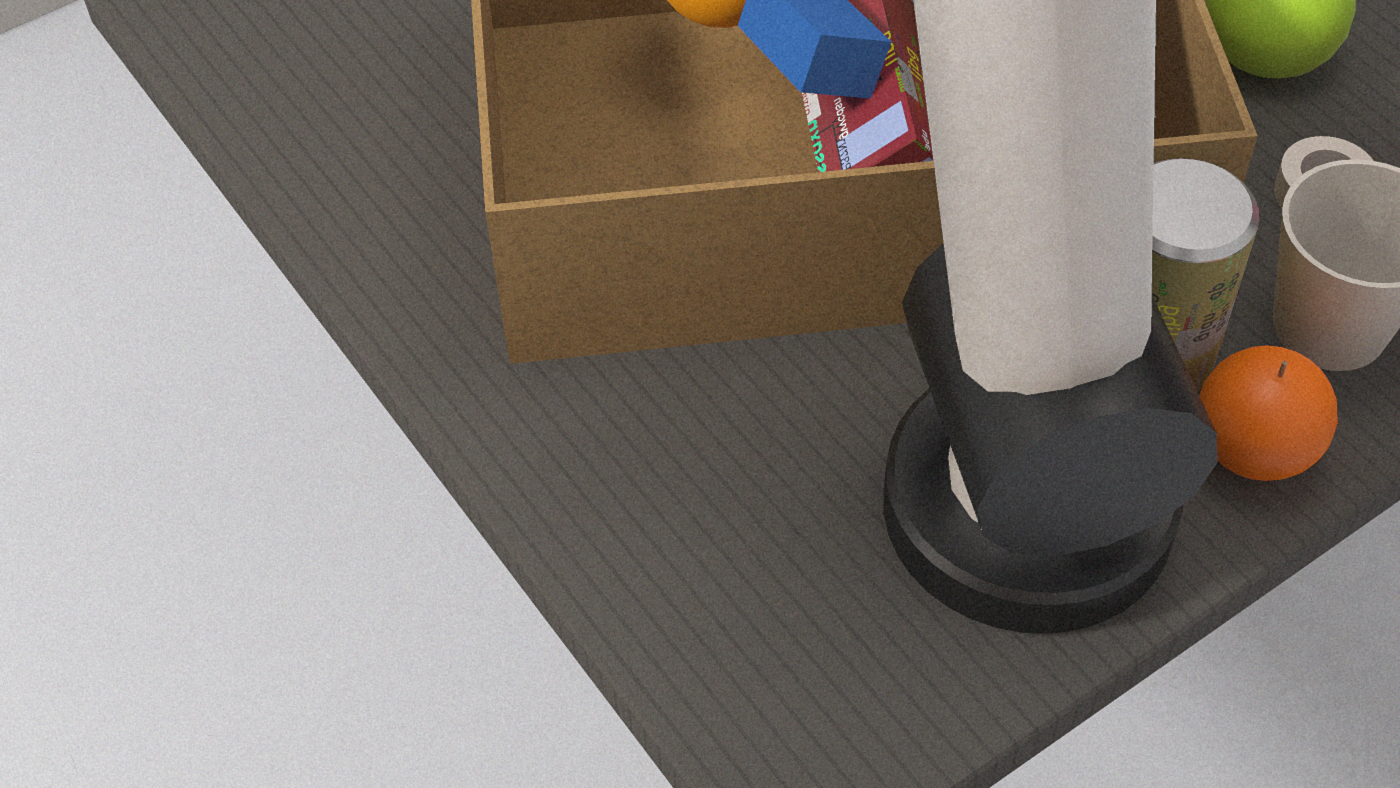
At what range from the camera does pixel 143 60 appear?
1182mm

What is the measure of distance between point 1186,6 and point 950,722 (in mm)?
405

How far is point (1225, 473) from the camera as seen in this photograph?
3.240 ft

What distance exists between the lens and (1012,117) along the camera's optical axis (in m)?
0.686

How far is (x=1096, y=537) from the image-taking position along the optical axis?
0.890 m

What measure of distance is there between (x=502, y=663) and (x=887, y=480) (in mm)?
906

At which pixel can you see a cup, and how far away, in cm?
(1349, 243), 103.4 cm

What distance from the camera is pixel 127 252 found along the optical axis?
2.098 m

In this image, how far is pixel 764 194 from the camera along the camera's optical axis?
3.133 ft

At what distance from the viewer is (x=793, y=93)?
1150 millimetres

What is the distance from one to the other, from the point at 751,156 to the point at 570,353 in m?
0.172

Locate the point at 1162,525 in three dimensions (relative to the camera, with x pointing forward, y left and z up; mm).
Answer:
(929, -220, -62)

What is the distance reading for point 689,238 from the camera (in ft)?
3.197

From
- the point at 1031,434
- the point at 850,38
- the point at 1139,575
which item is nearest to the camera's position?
the point at 1031,434

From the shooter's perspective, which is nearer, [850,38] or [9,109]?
[850,38]

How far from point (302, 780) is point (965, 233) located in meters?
1.140

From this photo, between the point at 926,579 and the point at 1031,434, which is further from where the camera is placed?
the point at 926,579

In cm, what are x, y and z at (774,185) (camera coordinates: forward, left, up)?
(95.0, -3.6, 10.1)
